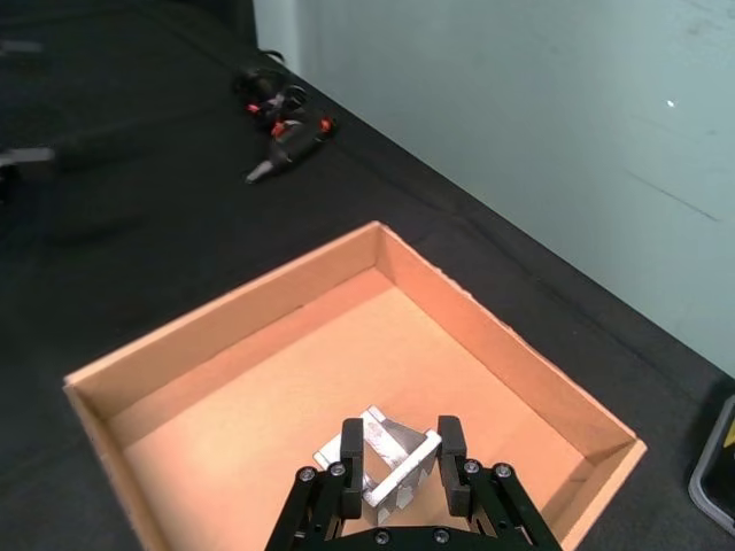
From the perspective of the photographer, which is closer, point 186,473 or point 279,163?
point 186,473

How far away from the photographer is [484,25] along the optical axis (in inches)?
24.43

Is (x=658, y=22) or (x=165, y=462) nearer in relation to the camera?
(x=165, y=462)

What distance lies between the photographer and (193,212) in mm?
356

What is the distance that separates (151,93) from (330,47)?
527mm

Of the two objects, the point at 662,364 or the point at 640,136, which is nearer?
the point at 662,364

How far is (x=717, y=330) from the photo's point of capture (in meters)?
0.56

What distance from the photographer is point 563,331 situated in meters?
0.31

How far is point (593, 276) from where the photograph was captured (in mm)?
666

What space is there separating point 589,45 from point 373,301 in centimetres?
44.1

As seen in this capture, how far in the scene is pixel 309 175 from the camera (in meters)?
0.41

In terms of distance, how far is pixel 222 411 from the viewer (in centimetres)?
24.9

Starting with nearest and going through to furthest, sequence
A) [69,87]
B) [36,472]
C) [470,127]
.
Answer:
[36,472], [69,87], [470,127]

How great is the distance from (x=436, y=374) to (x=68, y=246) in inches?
10.68

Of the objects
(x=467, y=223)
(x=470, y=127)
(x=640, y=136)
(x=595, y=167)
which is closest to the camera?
(x=467, y=223)

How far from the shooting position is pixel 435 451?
15.5 centimetres

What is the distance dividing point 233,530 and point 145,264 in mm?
190

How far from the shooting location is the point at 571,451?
0.25 m

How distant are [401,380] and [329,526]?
161mm

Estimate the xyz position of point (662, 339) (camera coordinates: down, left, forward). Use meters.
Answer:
(0.044, -0.209, 0.317)

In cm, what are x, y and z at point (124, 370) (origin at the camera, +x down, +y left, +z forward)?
(4.8, 12.3, 22.8)

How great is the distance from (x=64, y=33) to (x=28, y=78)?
0.385 feet

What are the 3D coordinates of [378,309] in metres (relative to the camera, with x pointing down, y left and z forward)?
(0.022, -0.008, 0.308)
